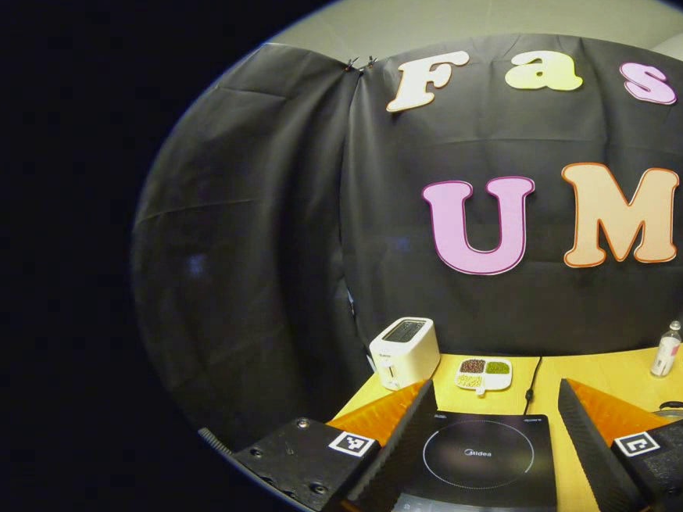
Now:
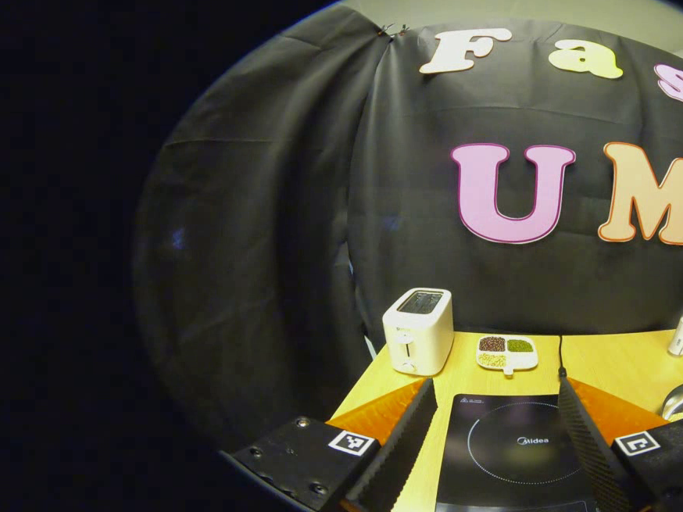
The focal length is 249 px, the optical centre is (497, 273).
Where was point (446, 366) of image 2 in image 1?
hidden
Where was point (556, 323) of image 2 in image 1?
[538, 344]
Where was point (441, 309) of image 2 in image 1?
[420, 337]
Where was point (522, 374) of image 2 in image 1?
[493, 394]
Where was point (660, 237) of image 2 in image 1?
[636, 256]
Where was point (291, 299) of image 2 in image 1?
[299, 328]
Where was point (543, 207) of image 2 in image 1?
[508, 239]
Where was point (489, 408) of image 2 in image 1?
[446, 424]
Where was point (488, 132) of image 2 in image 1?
[452, 168]
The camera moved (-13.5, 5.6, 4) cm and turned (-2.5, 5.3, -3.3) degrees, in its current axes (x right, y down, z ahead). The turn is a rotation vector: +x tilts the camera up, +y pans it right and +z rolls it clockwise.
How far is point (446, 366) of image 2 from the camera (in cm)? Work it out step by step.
Match in image 1: hidden, so can't triangulate
Estimated depth: about 55.6 cm
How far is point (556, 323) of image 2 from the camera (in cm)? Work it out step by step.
Match in image 1: (538, 344)
Lens distortion: too large to triangulate
Estimated depth: about 70.9 cm
